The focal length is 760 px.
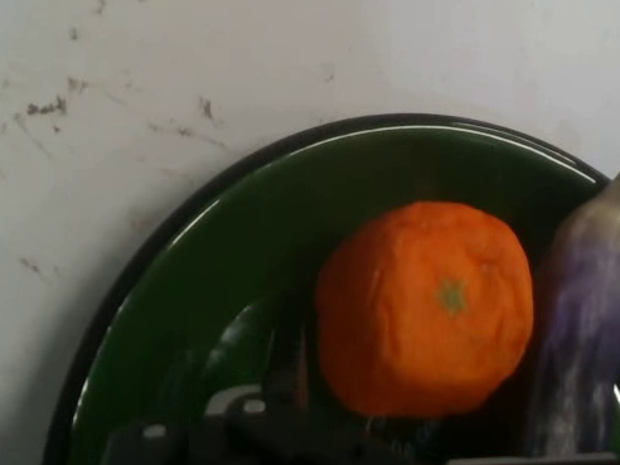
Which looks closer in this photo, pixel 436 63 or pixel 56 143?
pixel 56 143

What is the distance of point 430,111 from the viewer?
281 mm

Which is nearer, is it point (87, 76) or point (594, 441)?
point (594, 441)

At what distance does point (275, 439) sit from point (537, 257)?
16.9 centimetres

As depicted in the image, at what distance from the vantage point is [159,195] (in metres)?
0.24

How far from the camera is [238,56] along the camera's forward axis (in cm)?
26.2

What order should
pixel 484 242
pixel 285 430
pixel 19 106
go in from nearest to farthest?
pixel 285 430
pixel 484 242
pixel 19 106

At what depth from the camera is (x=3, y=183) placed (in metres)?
0.23

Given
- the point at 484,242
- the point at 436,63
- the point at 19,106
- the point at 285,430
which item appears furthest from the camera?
the point at 436,63

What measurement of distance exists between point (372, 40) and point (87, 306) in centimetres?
13.9

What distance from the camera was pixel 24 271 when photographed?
0.22 metres

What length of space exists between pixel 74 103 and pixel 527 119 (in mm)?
166

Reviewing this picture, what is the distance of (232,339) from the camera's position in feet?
0.76

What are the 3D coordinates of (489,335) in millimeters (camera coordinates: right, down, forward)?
(49, 28, 208)

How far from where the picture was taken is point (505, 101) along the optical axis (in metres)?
0.29

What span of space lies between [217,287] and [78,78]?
0.08 meters

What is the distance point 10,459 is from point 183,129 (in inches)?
4.30

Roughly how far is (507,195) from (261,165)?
0.296 feet

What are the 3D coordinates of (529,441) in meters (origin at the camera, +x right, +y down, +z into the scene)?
(0.061, 0.058, 0.215)

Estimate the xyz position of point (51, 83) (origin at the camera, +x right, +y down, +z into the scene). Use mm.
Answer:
(-81, -47, 240)

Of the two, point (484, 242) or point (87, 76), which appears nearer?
point (484, 242)

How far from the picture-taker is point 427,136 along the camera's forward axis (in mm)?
241

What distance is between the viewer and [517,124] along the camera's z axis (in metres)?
0.29
